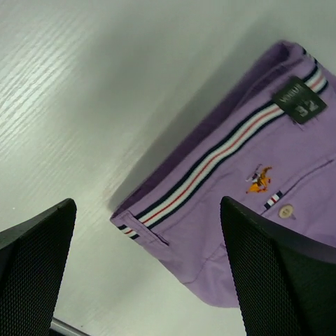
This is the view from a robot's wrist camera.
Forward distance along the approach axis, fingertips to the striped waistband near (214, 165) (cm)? 6.2 cm
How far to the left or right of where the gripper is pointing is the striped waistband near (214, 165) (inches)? right by 2.2 in
